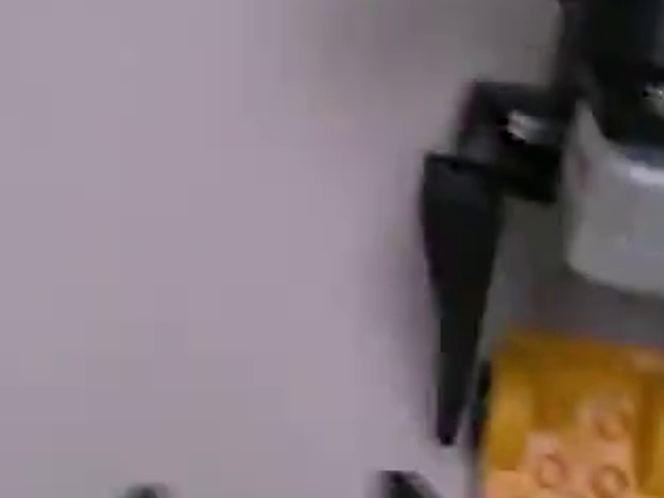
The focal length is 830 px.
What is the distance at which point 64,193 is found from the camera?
293 millimetres

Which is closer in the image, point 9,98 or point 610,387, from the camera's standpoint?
point 610,387

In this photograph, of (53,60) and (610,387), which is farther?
(53,60)

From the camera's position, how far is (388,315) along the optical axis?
10.78 inches

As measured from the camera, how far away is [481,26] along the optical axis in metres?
0.308

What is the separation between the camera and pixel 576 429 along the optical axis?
0.783ft

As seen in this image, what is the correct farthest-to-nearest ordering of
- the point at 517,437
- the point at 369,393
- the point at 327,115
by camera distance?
the point at 327,115
the point at 369,393
the point at 517,437

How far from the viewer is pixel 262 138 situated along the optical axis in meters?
0.297

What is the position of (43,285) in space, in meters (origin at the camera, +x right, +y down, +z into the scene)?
(-0.101, 0.013, 0.282)

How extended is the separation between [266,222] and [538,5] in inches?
5.15

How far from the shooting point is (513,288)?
10.83 inches

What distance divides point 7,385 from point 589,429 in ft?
0.604

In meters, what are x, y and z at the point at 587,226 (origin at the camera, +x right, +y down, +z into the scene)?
(0.051, -0.005, 0.168)

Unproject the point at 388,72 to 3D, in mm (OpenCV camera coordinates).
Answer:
(21, -65, 303)

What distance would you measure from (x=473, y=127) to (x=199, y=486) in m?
0.138

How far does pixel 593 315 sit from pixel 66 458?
0.176m

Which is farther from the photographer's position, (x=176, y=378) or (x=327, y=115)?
(x=327, y=115)

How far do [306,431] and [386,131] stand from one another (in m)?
0.108

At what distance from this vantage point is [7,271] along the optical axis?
0.284 metres

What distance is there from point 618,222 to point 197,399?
0.507 ft

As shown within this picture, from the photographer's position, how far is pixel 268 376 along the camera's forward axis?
0.881 ft

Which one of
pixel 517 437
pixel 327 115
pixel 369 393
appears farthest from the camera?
pixel 327 115

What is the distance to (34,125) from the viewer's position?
0.993 feet
